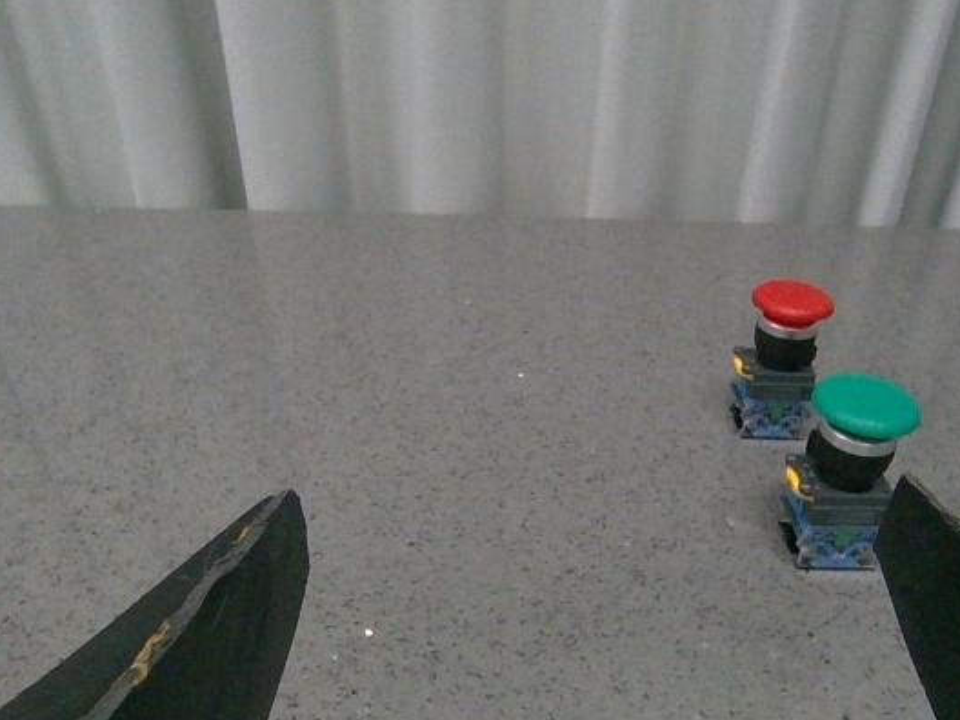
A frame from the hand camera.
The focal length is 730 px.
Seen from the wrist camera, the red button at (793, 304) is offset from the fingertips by 12.2 centimeters to the right.
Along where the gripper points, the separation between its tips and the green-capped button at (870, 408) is 14.3 centimeters.
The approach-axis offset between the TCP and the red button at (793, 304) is 23.0 centimeters.
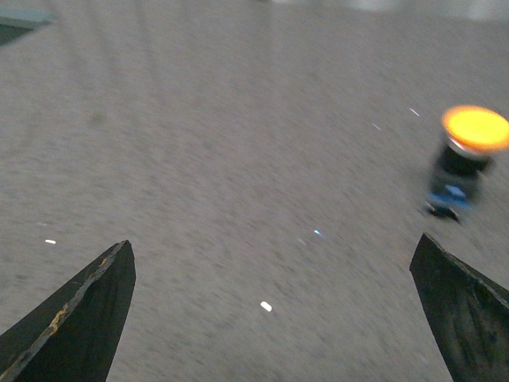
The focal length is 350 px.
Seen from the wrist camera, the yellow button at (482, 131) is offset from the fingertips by 15.0 centimeters to the right.
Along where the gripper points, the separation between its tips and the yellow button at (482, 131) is 13.1 centimeters.
